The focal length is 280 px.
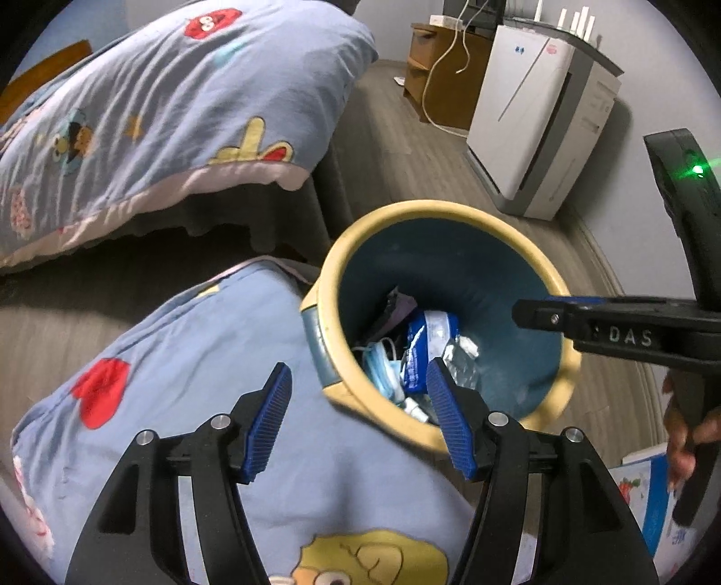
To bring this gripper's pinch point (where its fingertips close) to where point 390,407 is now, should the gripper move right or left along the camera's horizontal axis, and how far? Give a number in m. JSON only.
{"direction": "right", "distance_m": 0.020}

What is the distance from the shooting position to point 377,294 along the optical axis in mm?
367

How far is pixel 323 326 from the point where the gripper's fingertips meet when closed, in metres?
0.078

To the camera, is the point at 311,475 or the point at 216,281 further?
the point at 216,281

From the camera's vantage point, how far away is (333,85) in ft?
0.624

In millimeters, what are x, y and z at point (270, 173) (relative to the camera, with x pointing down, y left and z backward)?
(-97, 71, -193)

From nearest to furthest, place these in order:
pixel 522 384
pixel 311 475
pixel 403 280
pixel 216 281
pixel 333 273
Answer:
pixel 311 475
pixel 333 273
pixel 216 281
pixel 522 384
pixel 403 280

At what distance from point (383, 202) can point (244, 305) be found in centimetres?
55.7

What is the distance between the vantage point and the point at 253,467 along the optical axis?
63 mm

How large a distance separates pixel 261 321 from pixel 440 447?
0.174 meters

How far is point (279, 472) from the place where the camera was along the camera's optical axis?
6.61 inches

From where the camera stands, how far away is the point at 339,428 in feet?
0.620

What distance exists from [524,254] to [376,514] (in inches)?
11.69

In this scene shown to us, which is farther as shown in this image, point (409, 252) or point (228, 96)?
point (409, 252)

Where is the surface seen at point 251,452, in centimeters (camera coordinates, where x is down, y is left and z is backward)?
(4.4, 3.1, -6.5)

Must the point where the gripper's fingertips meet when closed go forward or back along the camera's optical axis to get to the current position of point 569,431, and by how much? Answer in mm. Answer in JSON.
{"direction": "back", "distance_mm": 69}

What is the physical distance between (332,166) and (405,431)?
362 millimetres

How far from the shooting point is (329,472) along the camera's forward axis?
171mm

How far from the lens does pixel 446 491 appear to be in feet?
0.557

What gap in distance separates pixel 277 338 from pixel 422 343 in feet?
0.717

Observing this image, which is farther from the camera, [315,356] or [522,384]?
[522,384]

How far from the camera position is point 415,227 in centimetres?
30.2

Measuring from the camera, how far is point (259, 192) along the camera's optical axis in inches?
13.50

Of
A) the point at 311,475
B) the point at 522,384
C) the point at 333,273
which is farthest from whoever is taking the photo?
the point at 522,384

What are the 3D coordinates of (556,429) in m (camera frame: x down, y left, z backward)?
(0.262, -0.388, -0.404)

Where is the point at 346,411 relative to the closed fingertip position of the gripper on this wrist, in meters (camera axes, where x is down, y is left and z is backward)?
(0.051, 0.010, -0.065)

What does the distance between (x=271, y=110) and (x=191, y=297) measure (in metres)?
0.186
